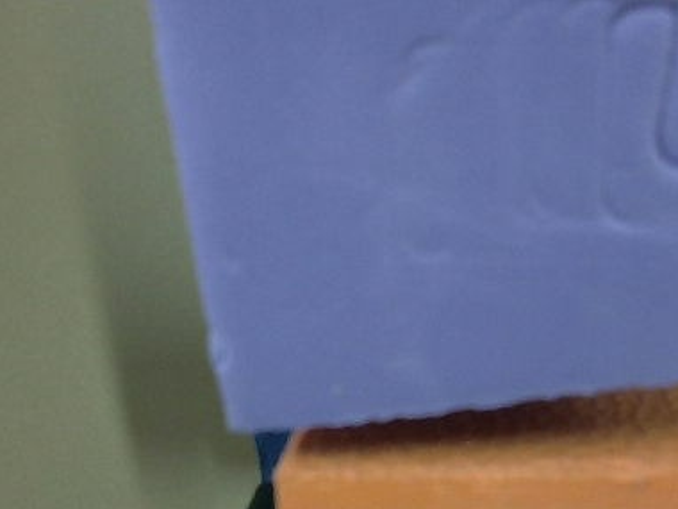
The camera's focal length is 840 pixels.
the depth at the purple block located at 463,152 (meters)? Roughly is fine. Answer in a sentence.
The purple block located at 463,152 is at a depth of 0.08 meters.
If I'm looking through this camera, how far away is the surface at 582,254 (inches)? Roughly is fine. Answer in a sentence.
From the viewpoint of this photo, the surface at 582,254 is 3 inches away.
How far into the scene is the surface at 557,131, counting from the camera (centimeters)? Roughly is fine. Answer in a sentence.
The depth of the surface at 557,131 is 8 centimeters.
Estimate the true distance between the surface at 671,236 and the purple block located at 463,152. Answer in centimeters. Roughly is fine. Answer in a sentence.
A string stretched from the surface at 671,236 to the purple block located at 463,152 would measure 2 centimeters.
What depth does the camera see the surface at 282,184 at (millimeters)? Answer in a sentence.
The surface at 282,184 has a depth from the camera of 78 millimeters.
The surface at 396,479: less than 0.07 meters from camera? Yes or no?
No.
